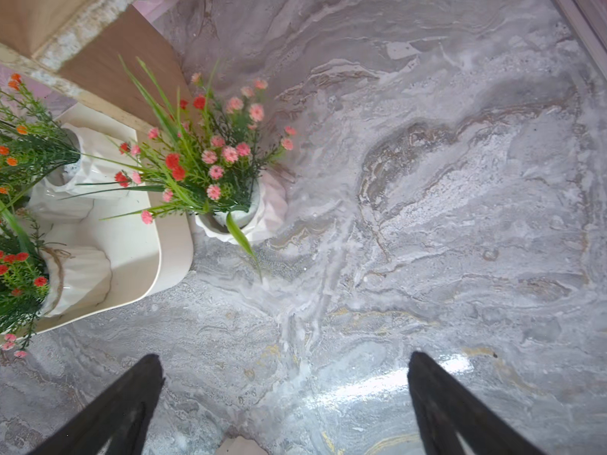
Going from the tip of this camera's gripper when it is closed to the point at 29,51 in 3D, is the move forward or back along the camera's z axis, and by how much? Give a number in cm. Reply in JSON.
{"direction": "forward", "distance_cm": 3.8}

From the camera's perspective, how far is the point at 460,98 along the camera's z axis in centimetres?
29.1

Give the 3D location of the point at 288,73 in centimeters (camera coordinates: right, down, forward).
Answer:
(-2.1, -18.9, 33.2)

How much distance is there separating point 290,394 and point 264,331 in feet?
0.25

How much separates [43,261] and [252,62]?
1.217ft

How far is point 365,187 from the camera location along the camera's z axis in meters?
0.31

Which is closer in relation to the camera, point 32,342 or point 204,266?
point 204,266

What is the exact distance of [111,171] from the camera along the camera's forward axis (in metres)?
0.33

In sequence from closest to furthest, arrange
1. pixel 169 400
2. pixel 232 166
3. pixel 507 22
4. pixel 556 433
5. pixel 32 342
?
1. pixel 232 166
2. pixel 556 433
3. pixel 507 22
4. pixel 169 400
5. pixel 32 342

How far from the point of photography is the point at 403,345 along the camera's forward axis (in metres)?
0.29

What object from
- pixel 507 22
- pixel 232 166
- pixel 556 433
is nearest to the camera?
pixel 232 166

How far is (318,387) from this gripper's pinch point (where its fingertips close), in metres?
0.25

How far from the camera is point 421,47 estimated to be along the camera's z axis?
0.986ft

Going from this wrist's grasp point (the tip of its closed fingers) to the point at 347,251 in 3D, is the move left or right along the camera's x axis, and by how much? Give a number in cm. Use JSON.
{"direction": "right", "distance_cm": 5.9}

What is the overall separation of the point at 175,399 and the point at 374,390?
26.8 cm

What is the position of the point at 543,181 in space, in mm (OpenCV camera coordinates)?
(235, -43, 274)

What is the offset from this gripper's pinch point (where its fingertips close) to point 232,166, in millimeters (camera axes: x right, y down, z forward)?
(-51, -96, 109)

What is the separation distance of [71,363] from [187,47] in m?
0.50

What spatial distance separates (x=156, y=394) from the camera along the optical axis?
9.2 centimetres

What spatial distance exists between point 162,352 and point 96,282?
0.448 feet

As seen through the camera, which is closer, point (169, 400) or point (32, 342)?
point (169, 400)

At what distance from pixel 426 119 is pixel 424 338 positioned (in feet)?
0.73

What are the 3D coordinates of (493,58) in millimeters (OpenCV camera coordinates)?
(199, -167, 286)

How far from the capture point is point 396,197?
30.0 cm

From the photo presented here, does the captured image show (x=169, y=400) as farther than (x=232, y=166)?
Yes

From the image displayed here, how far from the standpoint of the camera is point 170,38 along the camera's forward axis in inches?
14.56

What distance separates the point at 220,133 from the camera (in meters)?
0.20
